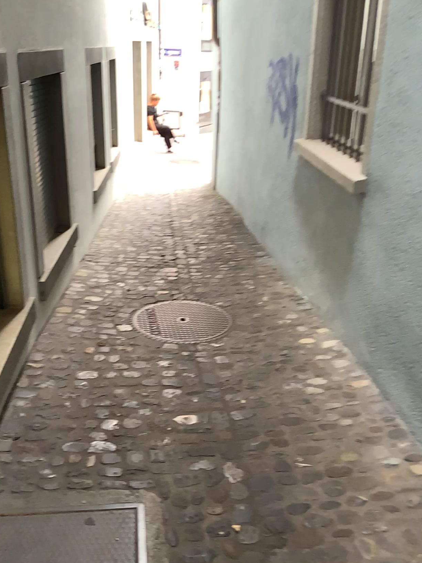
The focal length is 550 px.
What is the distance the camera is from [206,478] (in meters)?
2.27

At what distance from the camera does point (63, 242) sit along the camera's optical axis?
421 cm

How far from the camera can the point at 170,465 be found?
2.34 m

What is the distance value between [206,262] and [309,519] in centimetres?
301

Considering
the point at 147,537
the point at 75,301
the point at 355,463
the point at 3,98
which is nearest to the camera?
the point at 147,537

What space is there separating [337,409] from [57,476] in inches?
53.3

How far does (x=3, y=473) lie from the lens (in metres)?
2.21

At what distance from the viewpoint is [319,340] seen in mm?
3445

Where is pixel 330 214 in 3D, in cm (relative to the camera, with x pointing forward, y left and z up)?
(364, -79, 45)

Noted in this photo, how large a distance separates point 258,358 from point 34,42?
2.25 m

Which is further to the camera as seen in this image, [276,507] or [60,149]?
[60,149]

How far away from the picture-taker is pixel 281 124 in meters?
4.74

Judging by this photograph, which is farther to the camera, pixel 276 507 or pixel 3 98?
pixel 3 98

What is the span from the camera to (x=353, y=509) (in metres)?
2.12

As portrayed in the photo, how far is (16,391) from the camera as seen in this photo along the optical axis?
2758 mm

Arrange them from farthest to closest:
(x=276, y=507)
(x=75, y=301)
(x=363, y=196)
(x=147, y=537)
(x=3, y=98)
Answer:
(x=75, y=301)
(x=363, y=196)
(x=3, y=98)
(x=276, y=507)
(x=147, y=537)

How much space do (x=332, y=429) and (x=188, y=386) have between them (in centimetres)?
79

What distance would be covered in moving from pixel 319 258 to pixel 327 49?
1.50 m

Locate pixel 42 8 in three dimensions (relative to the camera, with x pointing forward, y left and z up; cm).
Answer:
(325, 103, 166)

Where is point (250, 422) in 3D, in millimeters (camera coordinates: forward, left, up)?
(2657, -189, -675)

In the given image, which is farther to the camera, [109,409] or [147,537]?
[109,409]

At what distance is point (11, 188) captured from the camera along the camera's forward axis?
276cm

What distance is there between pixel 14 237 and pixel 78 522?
4.91ft
